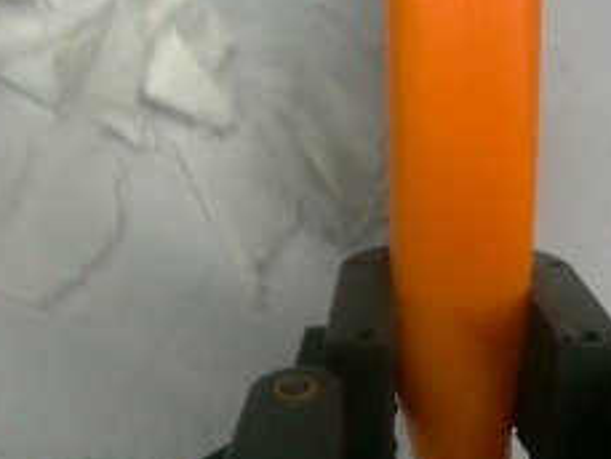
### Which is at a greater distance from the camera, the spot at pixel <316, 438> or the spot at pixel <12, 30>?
The spot at pixel <12, 30>

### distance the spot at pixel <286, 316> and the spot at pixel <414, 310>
About 0.078 meters

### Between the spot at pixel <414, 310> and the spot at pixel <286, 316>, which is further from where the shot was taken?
The spot at pixel <286, 316>

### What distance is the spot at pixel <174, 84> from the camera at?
About 0.169 meters

